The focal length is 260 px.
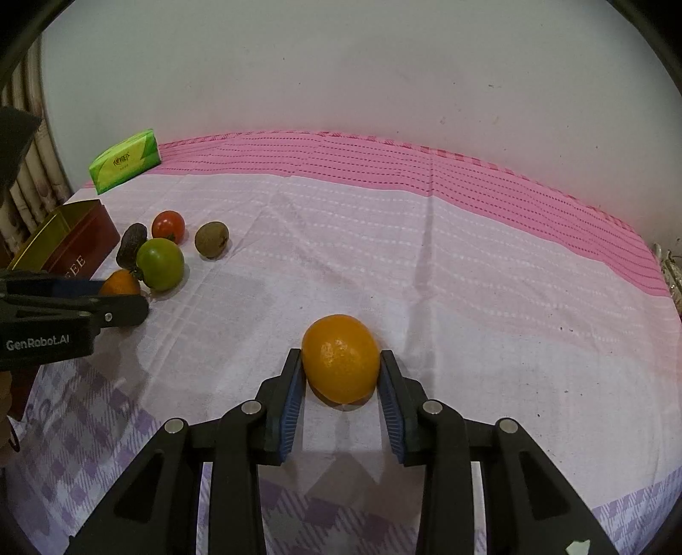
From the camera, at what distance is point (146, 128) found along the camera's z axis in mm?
387

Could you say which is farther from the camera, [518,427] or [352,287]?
[352,287]

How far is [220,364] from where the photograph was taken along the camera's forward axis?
124 millimetres

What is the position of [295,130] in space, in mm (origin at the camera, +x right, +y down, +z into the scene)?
(-68, -245, 351)

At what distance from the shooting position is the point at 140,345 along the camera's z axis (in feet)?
0.42

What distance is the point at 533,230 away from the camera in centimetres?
20.6

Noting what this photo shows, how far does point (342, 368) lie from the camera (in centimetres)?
10.0

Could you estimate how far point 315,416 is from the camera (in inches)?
4.29

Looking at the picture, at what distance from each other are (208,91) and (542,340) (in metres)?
0.55

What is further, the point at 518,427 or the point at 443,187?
the point at 443,187

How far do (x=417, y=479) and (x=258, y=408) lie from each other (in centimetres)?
7.5

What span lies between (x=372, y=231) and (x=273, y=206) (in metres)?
0.09

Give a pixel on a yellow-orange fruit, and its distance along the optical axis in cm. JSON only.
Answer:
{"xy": [341, 352], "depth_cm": 10.2}

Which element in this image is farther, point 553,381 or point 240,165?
point 240,165

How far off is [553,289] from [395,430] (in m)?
0.17

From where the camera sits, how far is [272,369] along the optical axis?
0.405 ft

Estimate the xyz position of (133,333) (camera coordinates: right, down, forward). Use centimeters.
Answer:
(-13.4, 2.8, 13.2)

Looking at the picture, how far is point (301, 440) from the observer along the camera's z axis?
3.99 inches
